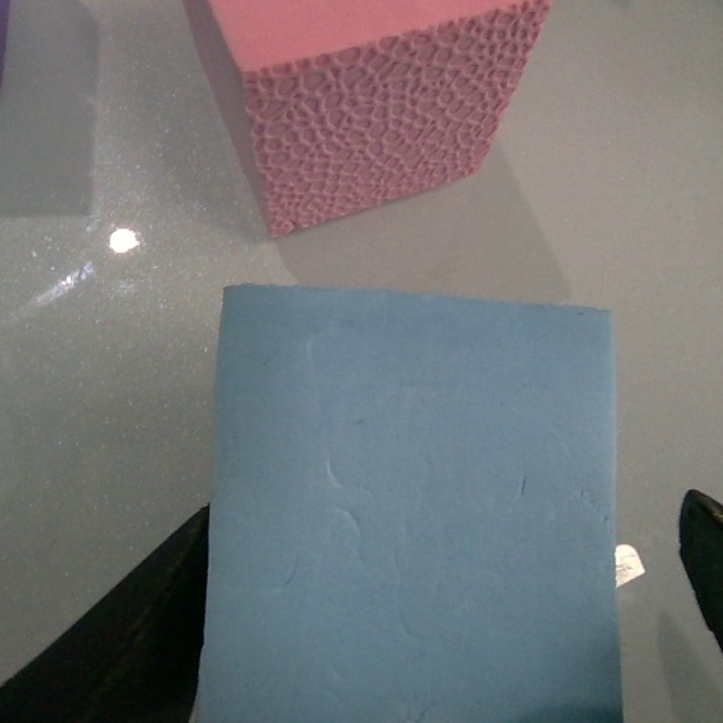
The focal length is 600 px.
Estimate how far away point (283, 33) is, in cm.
9.9
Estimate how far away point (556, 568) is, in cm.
7.9
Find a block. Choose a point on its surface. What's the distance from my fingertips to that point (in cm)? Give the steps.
Where the fingertips would meet: pixel (433, 497), depth ≈ 10.2 cm
Block: pixel (413, 511), depth ≈ 8.0 cm
Ahead = object depth - fingertip depth = 8.0 - 10.2 = -2.2 cm
Right of the fingertips ≈ -0.5 cm
Down from the fingertips ≈ -0.3 cm
Total distance = √(ahead² + right² + down²) = √((-2.2)² + (-0.5)² + (-0.3)²) = 2.3 cm
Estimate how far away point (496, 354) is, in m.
0.086
